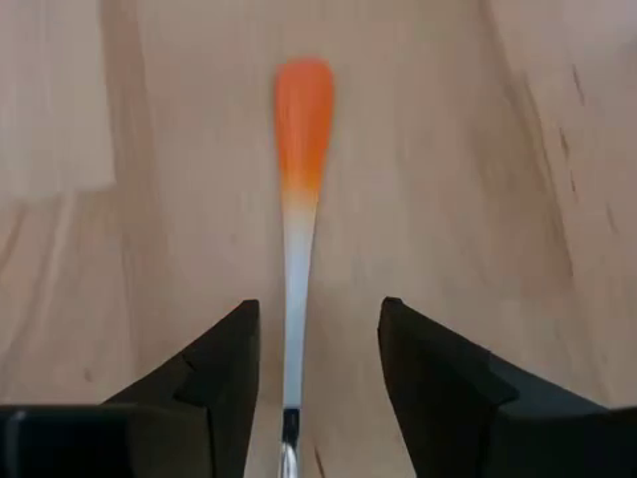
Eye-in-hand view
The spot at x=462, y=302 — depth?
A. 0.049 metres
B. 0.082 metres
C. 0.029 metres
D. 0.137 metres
D
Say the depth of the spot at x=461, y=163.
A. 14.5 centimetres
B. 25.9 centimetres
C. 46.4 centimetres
A
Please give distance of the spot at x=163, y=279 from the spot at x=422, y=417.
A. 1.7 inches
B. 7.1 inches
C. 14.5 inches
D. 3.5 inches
D
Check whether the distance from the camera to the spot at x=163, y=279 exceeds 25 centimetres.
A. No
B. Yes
A
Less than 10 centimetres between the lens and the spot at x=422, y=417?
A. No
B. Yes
B
